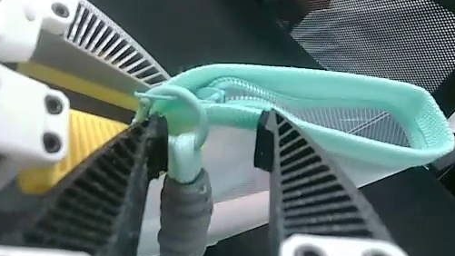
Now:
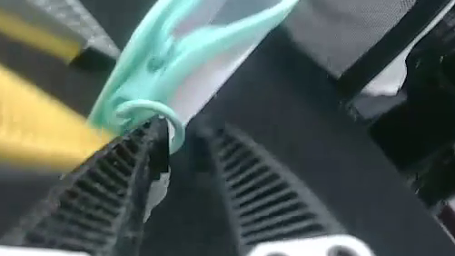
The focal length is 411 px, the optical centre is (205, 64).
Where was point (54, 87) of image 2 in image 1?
hidden
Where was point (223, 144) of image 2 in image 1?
on the gripper
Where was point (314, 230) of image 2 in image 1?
on the gripper
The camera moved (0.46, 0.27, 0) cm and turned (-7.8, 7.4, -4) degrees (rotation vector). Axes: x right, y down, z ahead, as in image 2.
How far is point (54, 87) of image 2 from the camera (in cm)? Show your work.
Match in image 1: hidden, so can't triangulate
Depth by eye ≈ 34.3 cm
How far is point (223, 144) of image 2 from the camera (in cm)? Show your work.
Match in image 1: it moves with the camera, so can't triangulate
Depth by eye ≈ 11.5 cm
